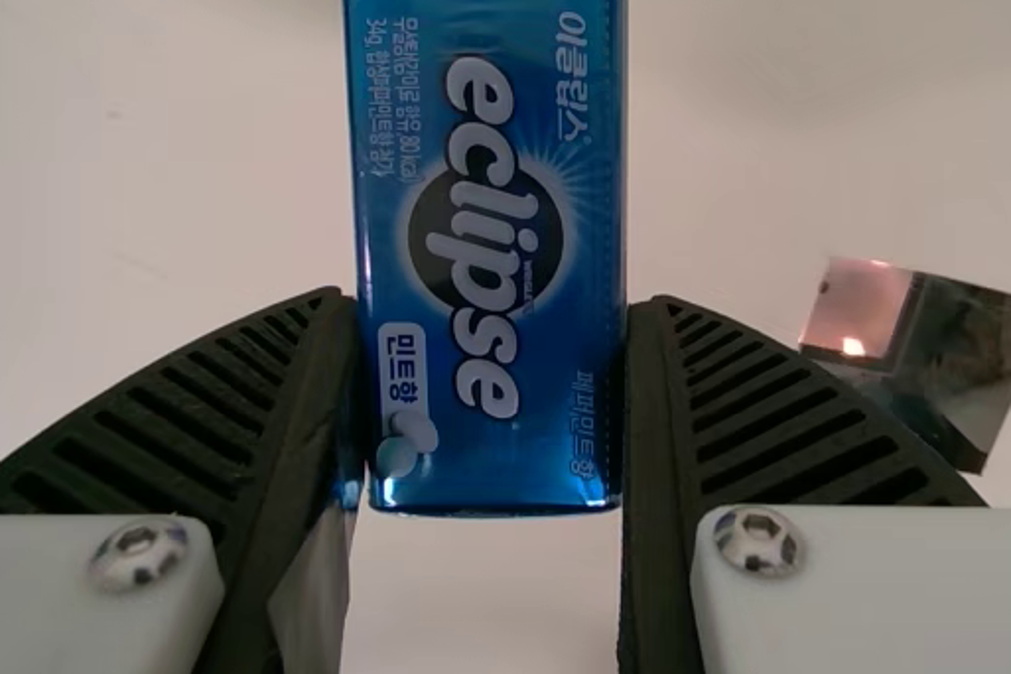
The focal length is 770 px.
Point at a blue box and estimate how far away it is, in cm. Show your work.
Pixel: (487, 77)
Endpoints: (357, 244), (623, 244)
Size in pixels = 623 − 357 = 266 px
Actual size ≈ 3.8 cm
Distance = focal length × actual size ÷ size in pixels = 770 × 3.8 ÷ 266 = 11.0 cm
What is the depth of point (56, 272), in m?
0.22
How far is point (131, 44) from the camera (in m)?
0.21
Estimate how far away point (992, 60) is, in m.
0.21
